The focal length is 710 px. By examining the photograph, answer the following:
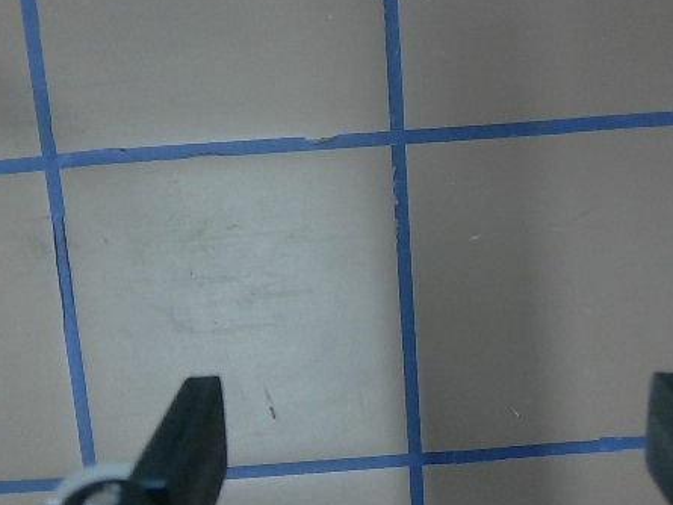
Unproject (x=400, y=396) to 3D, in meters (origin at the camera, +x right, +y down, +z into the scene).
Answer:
(0.046, 0.105, 0.519)

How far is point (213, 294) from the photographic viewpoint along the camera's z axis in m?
0.510

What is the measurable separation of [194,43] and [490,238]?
0.243 meters

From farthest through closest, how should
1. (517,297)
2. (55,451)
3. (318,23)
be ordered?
(55,451) > (517,297) > (318,23)

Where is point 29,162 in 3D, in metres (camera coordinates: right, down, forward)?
(-0.210, -0.062, 0.497)

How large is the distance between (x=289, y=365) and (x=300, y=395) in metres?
0.024

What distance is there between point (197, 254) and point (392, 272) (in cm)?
13.8

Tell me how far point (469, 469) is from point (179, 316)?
9.46 inches

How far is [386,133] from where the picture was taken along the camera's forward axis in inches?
18.97

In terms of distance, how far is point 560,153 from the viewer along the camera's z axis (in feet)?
1.571

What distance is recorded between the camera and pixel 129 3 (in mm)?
473

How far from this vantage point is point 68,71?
0.484 m

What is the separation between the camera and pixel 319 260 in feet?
1.646

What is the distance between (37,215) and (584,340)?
39.6cm

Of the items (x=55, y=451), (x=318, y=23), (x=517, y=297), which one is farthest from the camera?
(x=55, y=451)

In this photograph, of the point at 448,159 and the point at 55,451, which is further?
the point at 55,451

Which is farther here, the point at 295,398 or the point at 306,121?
the point at 295,398

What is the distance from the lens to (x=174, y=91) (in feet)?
1.584

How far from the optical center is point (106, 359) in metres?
0.523

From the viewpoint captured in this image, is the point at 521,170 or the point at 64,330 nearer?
the point at 521,170

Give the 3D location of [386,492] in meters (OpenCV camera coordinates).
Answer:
(0.037, 0.178, 0.534)

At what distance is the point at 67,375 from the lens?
0.527 m

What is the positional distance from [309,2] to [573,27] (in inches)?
7.05
